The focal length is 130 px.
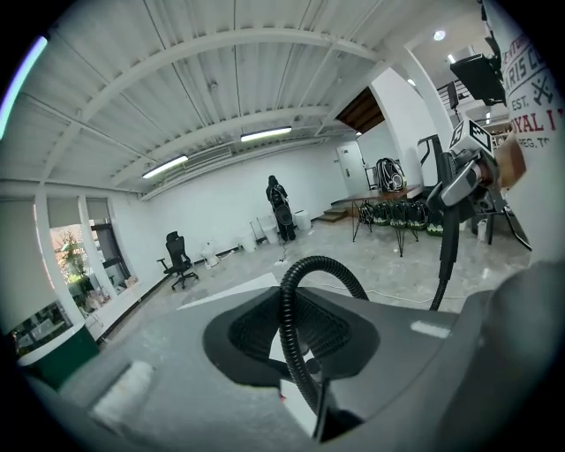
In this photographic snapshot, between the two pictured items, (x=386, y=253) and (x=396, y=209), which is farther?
(x=396, y=209)

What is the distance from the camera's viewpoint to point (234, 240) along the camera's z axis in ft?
12.57

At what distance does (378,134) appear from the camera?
2.28m

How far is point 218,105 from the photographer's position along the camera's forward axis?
1662mm

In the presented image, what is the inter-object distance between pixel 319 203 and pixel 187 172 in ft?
13.41

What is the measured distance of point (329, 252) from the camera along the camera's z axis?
2028mm

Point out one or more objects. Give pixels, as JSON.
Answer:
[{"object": "hose", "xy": [288, 305]}]

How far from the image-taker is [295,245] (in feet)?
9.35

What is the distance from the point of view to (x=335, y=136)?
426.3 cm

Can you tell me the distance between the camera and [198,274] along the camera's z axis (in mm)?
2852

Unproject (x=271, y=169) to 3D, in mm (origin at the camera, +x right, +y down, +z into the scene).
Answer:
(-369, -1592, 3898)

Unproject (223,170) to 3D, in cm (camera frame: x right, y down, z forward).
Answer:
(-174.9, -150.2, 357.1)

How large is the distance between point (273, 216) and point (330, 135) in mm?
3230

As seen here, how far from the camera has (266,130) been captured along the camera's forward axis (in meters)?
2.53

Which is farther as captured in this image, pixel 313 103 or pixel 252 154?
pixel 252 154

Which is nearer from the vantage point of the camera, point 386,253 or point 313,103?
point 386,253

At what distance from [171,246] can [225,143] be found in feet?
8.26

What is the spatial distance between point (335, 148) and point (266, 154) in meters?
2.61
